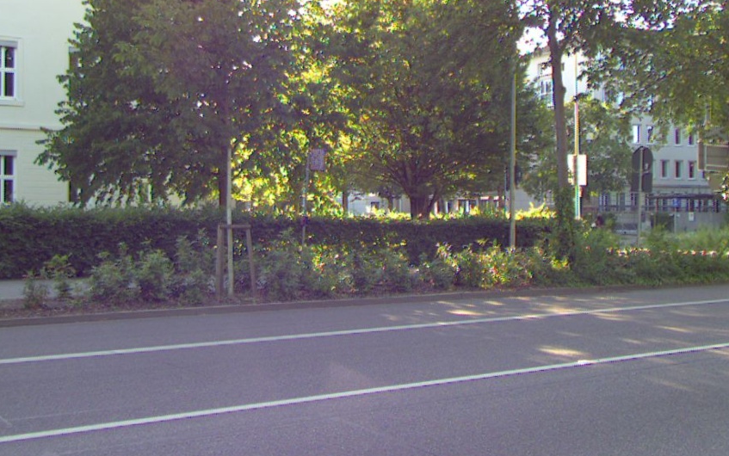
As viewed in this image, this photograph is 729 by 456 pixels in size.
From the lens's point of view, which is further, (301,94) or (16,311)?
(301,94)

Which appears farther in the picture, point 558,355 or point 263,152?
point 263,152

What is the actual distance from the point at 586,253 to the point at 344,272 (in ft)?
21.0

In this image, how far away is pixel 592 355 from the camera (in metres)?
8.54

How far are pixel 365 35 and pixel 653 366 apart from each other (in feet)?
59.2

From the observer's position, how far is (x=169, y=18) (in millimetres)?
14834

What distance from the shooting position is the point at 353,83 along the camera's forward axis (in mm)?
24826

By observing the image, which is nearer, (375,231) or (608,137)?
(375,231)

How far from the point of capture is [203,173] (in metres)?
25.1

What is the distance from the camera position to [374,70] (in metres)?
24.0

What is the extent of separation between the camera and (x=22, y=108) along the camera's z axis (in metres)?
31.6

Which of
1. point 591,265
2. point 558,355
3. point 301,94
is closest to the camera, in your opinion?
point 558,355

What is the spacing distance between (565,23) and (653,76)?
21.3 feet

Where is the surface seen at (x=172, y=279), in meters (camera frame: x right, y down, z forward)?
(-3.34, 0.85, 14.45)

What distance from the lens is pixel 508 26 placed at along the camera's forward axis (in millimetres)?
19158

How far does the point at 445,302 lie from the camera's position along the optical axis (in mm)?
14406

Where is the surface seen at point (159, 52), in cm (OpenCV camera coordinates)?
(-341, -280, 1371)

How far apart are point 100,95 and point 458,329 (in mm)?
14565

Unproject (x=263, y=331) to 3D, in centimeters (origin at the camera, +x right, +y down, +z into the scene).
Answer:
(-126, 122, 1040)

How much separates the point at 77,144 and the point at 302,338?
1563 cm

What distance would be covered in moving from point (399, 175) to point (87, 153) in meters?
11.3

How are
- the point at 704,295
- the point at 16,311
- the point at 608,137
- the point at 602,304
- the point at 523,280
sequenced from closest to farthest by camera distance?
the point at 16,311 < the point at 602,304 < the point at 704,295 < the point at 523,280 < the point at 608,137

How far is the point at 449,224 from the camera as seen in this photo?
82.0 ft
